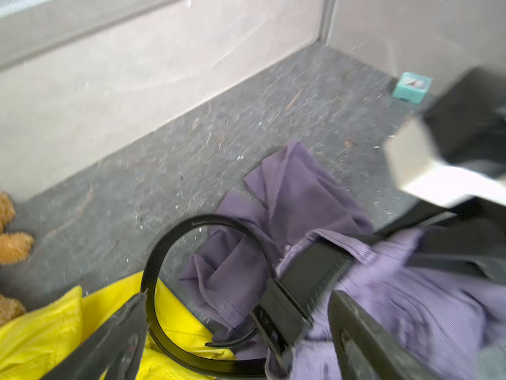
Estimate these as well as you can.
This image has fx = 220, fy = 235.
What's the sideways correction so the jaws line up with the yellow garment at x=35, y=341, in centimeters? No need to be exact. The left-right offset of the yellow garment at x=35, y=341 with respect to the end effector is 23 centimeters left.
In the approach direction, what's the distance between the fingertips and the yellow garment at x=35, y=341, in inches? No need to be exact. The gripper's remaining advance to be level with the yellow garment at x=35, y=341 is 3 inches.
